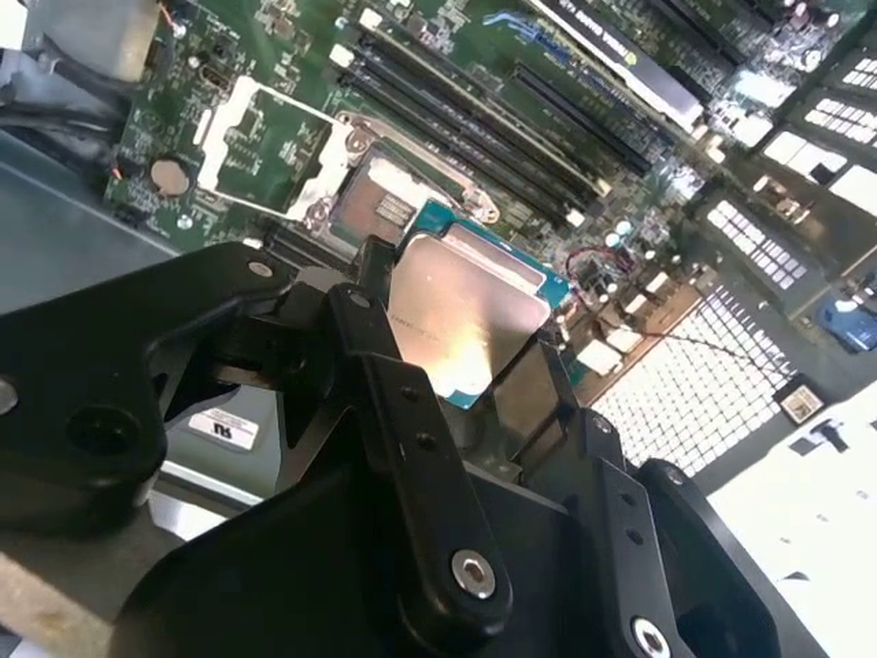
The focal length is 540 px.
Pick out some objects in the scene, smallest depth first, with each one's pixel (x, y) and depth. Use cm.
- black RAM module: [526, 78], 26.3 cm
- green motherboard: [287, 47], 26.4 cm

